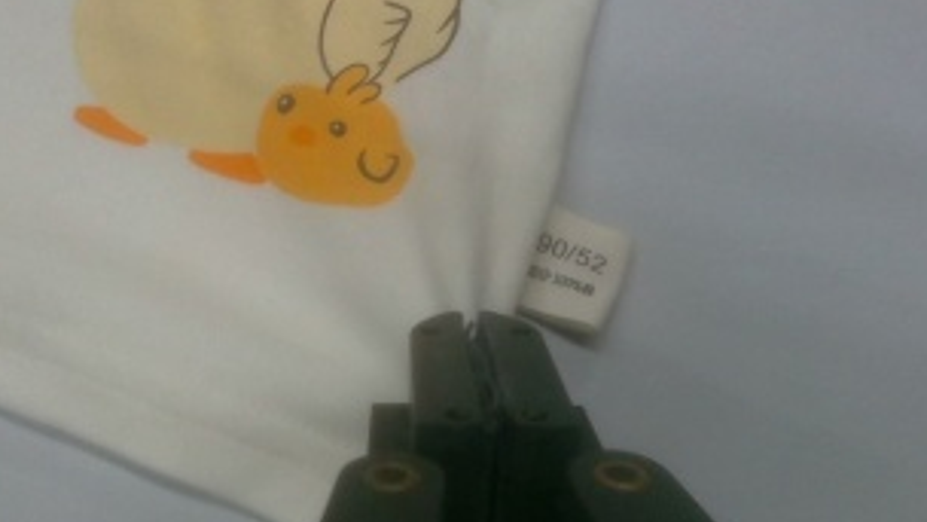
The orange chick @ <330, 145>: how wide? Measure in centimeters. 3.1
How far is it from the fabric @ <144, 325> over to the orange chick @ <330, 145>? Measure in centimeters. 5.4
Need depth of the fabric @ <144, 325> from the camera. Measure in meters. 0.127
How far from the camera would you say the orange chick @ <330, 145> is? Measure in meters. 0.142
